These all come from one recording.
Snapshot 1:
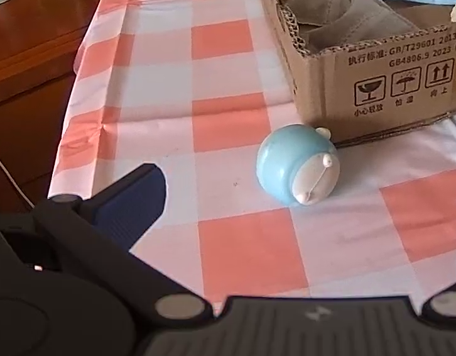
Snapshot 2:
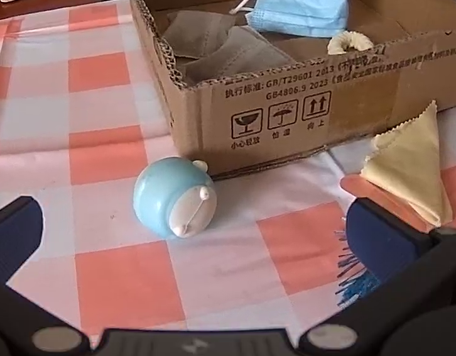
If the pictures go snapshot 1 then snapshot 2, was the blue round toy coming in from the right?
Yes.
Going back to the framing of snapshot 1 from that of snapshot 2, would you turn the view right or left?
Left.
